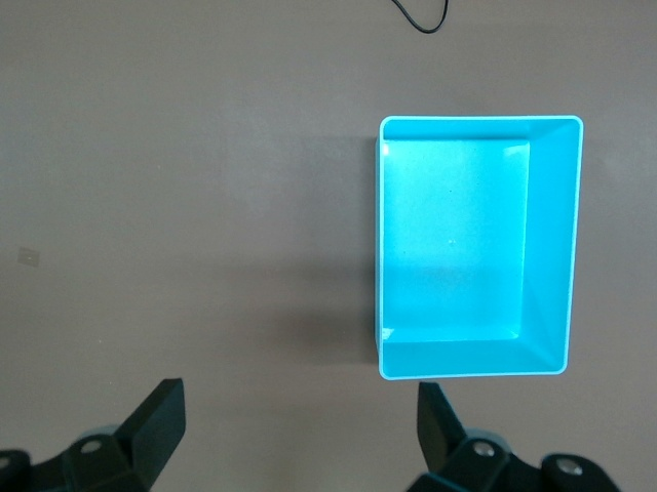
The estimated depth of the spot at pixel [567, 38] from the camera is 55 centimetres.
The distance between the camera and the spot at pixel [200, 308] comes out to 58 centimetres.
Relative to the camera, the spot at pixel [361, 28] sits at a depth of 54 centimetres.
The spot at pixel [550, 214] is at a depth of 52 centimetres.
